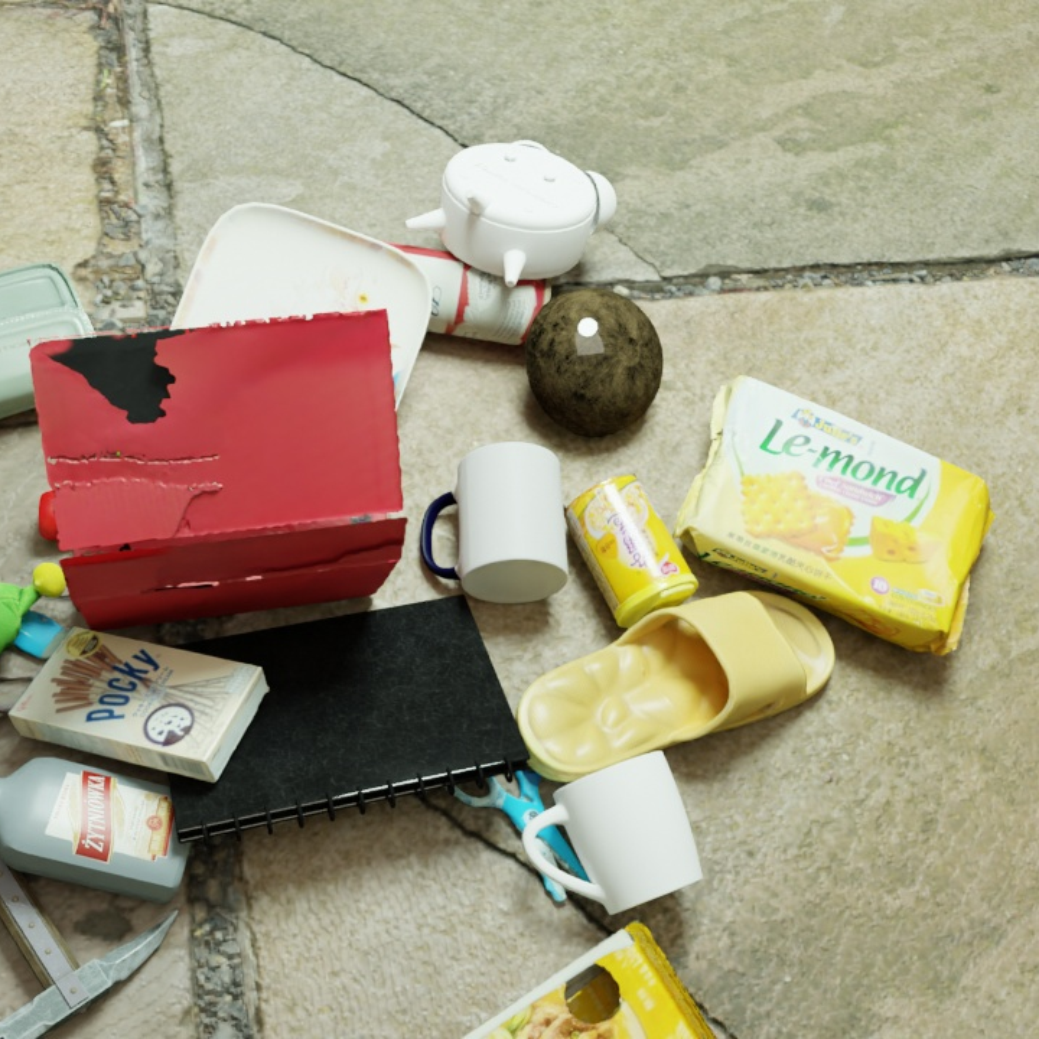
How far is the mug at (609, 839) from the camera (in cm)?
89.1
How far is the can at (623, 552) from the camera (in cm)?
100.3
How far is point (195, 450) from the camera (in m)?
0.774
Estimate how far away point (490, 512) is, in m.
0.956
